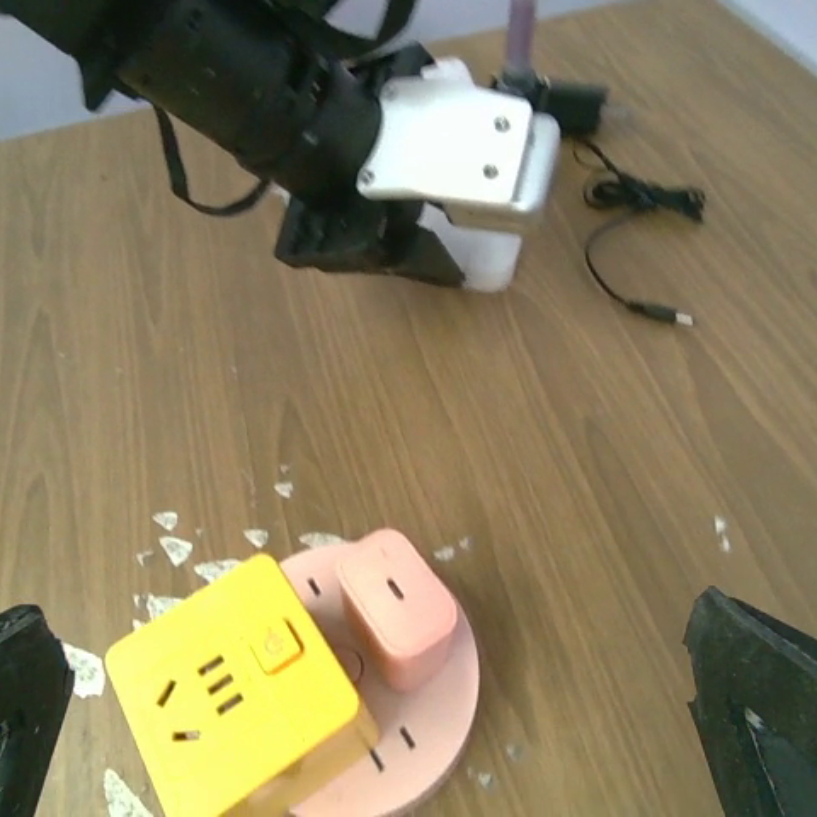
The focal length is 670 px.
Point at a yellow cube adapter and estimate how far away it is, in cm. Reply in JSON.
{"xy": [244, 710], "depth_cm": 18.6}
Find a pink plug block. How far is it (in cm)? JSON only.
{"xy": [402, 611], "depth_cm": 21.5}
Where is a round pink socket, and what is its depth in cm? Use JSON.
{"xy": [426, 724], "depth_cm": 23.4}
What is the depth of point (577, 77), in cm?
50.8
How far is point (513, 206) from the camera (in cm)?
25.1
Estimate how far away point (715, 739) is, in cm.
8.8
